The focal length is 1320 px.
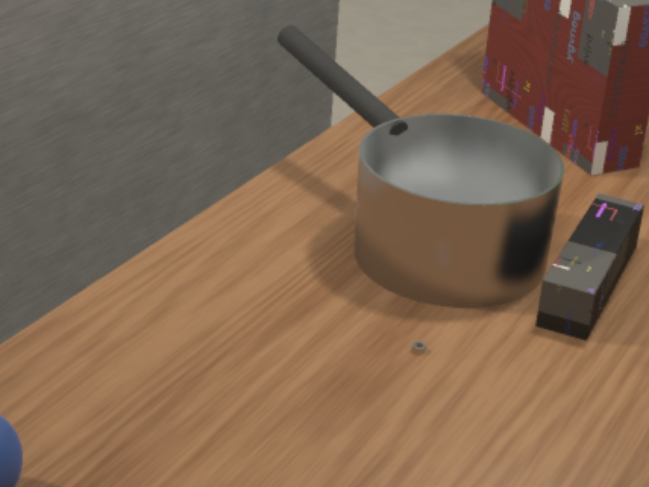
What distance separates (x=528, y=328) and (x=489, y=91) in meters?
0.457

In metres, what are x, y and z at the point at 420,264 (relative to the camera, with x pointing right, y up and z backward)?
(0.076, -0.017, -1.040)

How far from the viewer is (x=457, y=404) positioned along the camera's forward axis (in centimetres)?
94.1

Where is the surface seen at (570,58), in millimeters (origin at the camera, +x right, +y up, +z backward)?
(241, 181, -1273)

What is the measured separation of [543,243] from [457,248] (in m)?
0.084

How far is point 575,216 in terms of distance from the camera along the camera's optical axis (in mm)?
1201

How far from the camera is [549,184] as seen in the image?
3.628ft

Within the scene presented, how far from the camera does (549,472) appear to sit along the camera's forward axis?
0.880 meters

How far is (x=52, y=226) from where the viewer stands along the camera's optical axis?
1515 millimetres

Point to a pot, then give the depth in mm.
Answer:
(452, 167), 1172 mm

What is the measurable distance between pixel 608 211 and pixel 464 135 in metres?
0.143

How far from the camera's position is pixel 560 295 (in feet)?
3.321

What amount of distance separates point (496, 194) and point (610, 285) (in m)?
0.153

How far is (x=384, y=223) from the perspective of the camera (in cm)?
104.6

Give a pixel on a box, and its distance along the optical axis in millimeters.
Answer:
[573, 52], 1266 millimeters

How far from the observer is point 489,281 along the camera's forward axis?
1.043 metres
